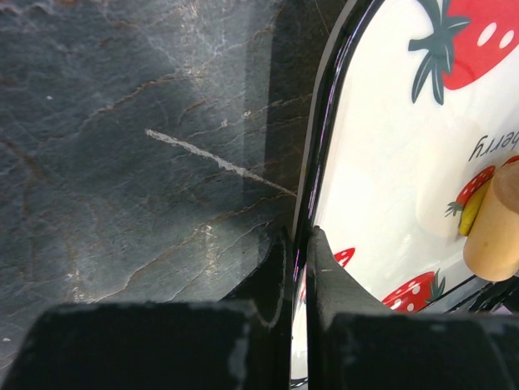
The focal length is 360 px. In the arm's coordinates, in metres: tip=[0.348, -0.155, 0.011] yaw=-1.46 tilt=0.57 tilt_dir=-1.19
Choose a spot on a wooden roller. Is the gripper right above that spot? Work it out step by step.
Wooden roller: at (514, 220)
Where the gripper would land: (294, 226)
Offset right in the picture ≈ 0.131 m
Offset up in the picture ≈ -0.042 m
Picture right, in the arm's axes = (cos(yaw), sin(yaw)) = (cos(-1.46), sin(-1.46)) = (0.111, -0.994)
Picture up, in the arm's axes = (-sin(yaw), cos(yaw)) = (0.994, 0.111)
Move = offset right × picture right + offset up × picture up = 0.131 × (0.111, -0.994) + (-0.042) × (0.994, 0.111) = (-0.027, -0.135) m
Target = tip + move = (0.348, -0.155) + (-0.027, -0.135) = (0.321, -0.290) m
Distance to move = √((-0.027)² + (-0.135)²) = 0.138 m
Lined up (within 0.02 m)? 0.138 ≥ 0.02, so no
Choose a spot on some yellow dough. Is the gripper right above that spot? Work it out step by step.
Yellow dough: at (473, 211)
Where the gripper would land: (294, 226)
Offset right in the picture ≈ 0.146 m
Offset up in the picture ≈ -0.070 m (as if seen from straight overhead; perspective puts the point's pixel above the landing spot)
Picture right, in the arm's axes = (cos(yaw), sin(yaw)) = (cos(-1.46), sin(-1.46)) = (0.111, -0.994)
Picture up, in the arm's axes = (-sin(yaw), cos(yaw)) = (0.994, 0.111)
Move = offset right × picture right + offset up × picture up = 0.146 × (0.111, -0.994) + (-0.070) × (0.994, 0.111) = (-0.053, -0.153) m
Target = tip + move = (0.348, -0.155) + (-0.053, -0.153) = (0.295, -0.308) m
Distance to move = √((-0.053)² + (-0.153)²) = 0.162 m
Lined up (within 0.02 m)? 0.162 ≥ 0.02, so no
